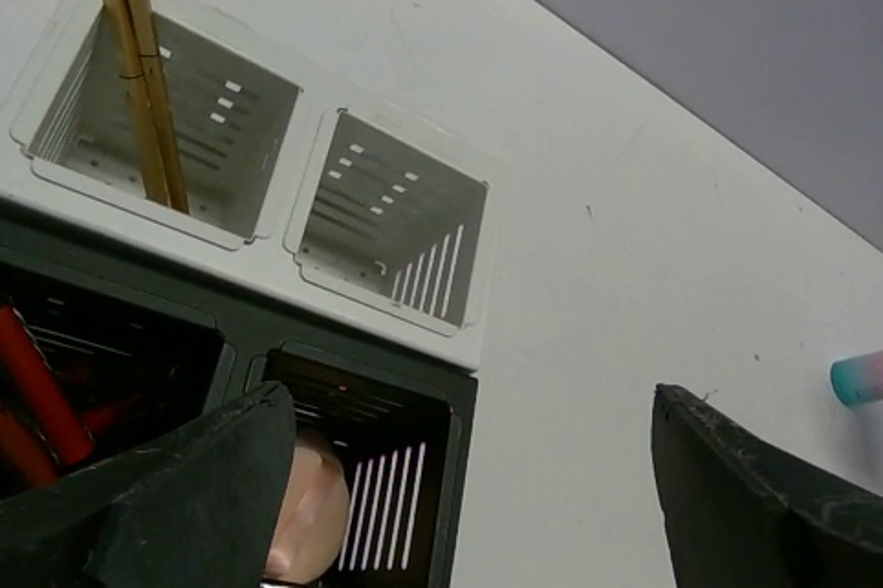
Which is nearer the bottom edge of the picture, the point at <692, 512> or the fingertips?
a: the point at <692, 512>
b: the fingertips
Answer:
a
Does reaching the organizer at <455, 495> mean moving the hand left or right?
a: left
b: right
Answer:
a
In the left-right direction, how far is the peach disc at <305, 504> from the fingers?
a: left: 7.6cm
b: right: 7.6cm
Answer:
a
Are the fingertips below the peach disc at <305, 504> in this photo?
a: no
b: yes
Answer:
a
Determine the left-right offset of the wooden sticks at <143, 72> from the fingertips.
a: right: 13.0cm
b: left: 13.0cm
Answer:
b
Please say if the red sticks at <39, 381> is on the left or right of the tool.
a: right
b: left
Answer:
b
